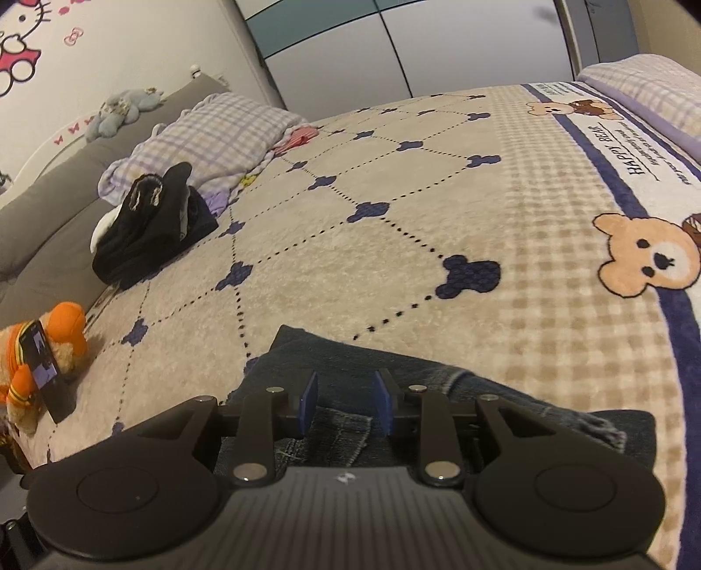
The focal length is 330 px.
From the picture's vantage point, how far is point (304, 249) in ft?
1.410

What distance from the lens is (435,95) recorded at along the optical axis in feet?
3.275

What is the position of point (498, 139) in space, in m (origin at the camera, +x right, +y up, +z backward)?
(0.285, 0.297, -0.510)

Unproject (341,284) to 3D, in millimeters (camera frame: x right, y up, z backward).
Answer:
(-5, 14, -340)

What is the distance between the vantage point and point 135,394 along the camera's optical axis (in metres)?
0.326

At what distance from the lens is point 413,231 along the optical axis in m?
0.369

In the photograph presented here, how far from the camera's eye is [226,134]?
34.73 inches

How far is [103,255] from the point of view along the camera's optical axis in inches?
22.17

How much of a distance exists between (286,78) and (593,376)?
6.629 ft

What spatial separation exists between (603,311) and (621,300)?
0.074 feet

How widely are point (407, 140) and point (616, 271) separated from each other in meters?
0.573

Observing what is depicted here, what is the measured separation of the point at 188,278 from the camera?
0.517m

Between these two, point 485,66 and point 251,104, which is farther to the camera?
point 485,66

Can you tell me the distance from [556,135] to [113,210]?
0.986 meters

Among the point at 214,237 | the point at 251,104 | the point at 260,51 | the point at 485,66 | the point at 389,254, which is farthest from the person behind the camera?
the point at 260,51

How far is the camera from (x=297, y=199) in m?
0.602

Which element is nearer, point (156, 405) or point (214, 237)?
point (156, 405)

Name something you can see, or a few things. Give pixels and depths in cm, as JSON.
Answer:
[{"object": "checked pillow", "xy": [210, 132], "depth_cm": 86.1}]
